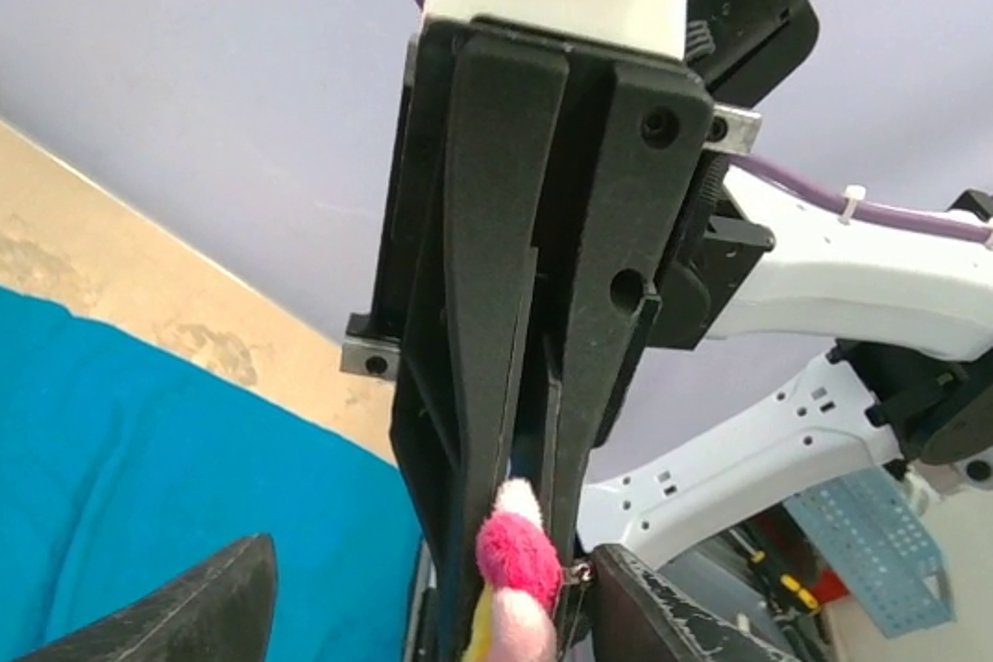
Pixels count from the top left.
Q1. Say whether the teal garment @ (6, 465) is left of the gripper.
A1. Yes

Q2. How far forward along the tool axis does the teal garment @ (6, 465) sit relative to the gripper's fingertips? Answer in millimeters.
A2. 210 mm

